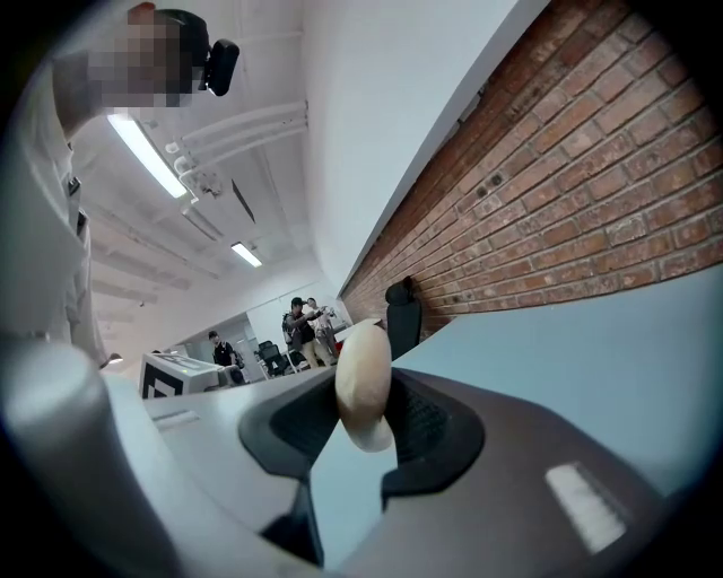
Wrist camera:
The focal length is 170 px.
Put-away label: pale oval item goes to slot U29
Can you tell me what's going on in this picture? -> A black two-fingered gripper holds a smooth, pale oval object above a light-coloured surface, in a white-ceilinged room with a brick wall and several people.
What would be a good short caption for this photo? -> Gripper holding a pale oval object
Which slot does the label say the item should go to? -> Slot U29
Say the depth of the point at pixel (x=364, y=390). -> about 0.08 m
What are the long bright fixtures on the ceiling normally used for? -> They are used to light up the room.
